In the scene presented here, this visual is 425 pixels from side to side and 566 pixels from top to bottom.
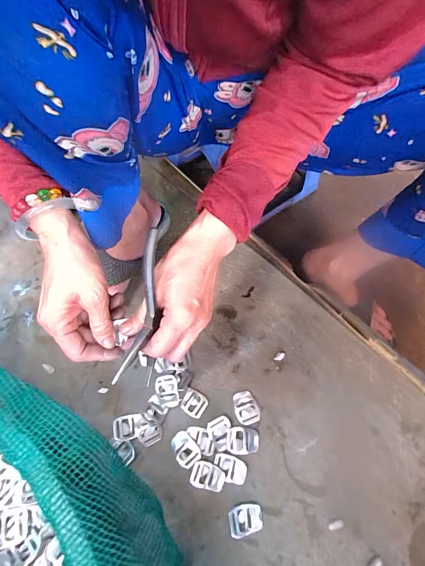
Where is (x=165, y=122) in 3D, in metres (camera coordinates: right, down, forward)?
(-0.052, -0.177, 0.342)

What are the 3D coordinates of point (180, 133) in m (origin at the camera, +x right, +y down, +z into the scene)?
(-0.039, -0.181, 0.377)

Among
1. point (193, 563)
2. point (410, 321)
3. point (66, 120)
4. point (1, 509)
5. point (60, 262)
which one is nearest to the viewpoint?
point (66, 120)

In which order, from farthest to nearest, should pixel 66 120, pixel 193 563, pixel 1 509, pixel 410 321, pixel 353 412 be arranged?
pixel 410 321 > pixel 353 412 > pixel 193 563 > pixel 1 509 > pixel 66 120

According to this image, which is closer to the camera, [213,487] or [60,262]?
[60,262]

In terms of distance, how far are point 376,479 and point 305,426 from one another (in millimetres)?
97

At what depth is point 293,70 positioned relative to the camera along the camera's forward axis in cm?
26.6

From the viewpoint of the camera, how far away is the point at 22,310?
0.467 meters

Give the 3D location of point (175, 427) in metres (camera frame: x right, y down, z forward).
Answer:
(-0.047, 0.183, 0.394)

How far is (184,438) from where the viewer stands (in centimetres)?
38.6

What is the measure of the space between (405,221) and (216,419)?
0.341 m

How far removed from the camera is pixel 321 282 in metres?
0.526

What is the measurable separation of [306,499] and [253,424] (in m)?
0.098

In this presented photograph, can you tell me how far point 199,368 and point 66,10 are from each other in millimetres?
371

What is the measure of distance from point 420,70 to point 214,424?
43.3 cm

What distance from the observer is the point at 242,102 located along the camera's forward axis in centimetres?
37.6

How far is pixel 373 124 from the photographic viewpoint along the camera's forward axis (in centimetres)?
33.7

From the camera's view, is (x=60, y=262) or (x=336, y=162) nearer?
(x=60, y=262)

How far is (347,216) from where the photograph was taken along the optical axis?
691 mm

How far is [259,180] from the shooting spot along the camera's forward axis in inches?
11.07

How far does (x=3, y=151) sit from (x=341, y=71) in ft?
0.929

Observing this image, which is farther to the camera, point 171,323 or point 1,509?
point 1,509

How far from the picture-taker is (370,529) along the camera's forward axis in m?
0.352
